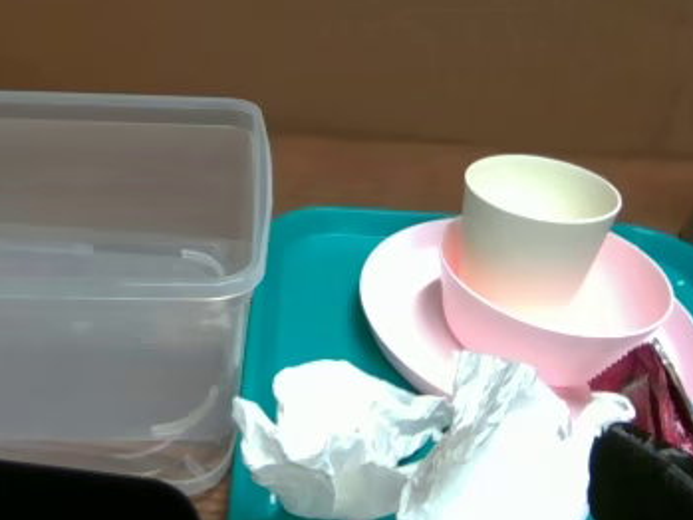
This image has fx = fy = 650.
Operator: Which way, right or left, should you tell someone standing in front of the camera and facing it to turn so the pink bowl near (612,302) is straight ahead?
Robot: left
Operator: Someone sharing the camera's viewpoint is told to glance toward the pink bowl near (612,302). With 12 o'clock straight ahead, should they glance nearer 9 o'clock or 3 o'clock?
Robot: 3 o'clock
